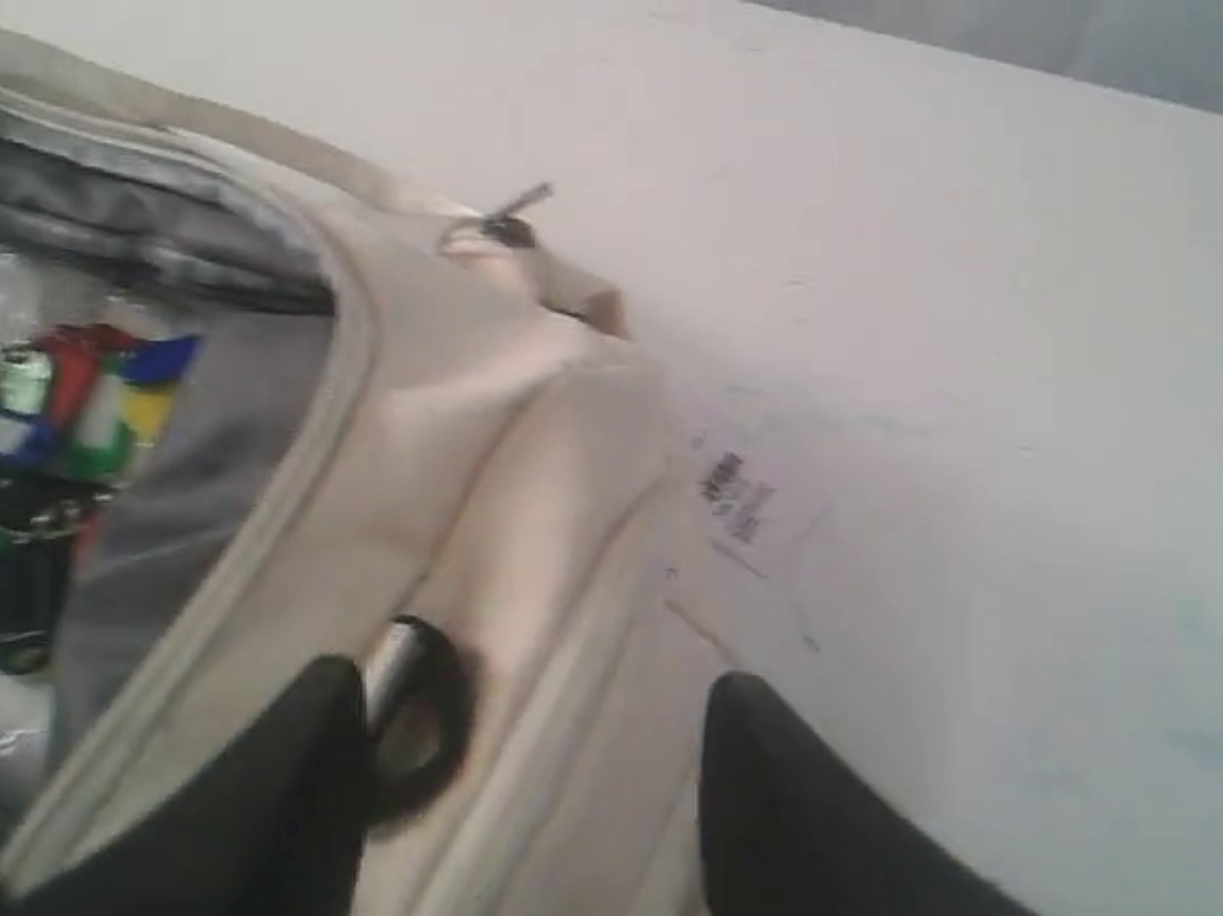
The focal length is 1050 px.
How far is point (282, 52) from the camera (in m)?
0.602
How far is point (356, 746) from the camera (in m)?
0.118
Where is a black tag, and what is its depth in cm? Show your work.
Location: (26, 574)
Endpoints: (29, 542), (29, 672)
Size in the image = 672 − 542 = 130 px
Real size ≈ 4.6 cm
Distance = focal length × real size / size in the image = 1050 × 4.6 / 130 = 37.2 cm
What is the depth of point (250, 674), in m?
0.244
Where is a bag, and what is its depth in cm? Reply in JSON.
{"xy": [416, 473], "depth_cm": 26.4}
